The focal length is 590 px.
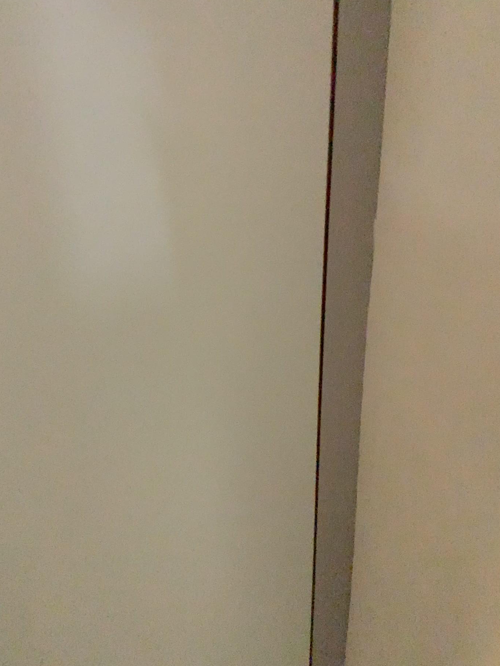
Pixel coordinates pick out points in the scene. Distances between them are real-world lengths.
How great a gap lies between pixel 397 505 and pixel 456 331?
0.22 meters

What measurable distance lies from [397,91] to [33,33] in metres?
0.29

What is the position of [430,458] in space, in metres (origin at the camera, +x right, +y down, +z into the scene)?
(0.15, 0.10, 0.49)

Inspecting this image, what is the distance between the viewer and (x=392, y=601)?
23.7 inches

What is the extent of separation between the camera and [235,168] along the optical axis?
0.50m

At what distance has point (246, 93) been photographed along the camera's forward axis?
48 cm

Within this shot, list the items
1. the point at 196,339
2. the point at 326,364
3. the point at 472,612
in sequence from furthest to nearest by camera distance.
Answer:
the point at 326,364 > the point at 196,339 > the point at 472,612

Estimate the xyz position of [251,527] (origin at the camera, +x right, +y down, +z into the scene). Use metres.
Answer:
(0.00, 0.23, 0.69)

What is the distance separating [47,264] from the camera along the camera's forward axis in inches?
19.6

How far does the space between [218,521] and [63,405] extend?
0.23 metres

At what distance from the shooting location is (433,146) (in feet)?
1.42

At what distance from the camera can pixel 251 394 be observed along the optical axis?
607 mm

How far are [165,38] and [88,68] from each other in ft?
0.21

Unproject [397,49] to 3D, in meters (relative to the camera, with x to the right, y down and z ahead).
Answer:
(0.12, -0.23, 0.47)

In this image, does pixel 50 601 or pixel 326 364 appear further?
pixel 50 601

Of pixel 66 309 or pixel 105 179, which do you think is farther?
pixel 66 309

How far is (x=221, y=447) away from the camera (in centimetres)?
63

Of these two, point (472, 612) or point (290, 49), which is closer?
point (472, 612)

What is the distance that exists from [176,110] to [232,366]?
25cm

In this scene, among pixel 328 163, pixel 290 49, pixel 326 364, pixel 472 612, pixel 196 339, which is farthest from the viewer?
pixel 326 364

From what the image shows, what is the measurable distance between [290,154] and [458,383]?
0.24 meters

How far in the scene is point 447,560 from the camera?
1.55 ft

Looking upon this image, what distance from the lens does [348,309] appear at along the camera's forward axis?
59cm
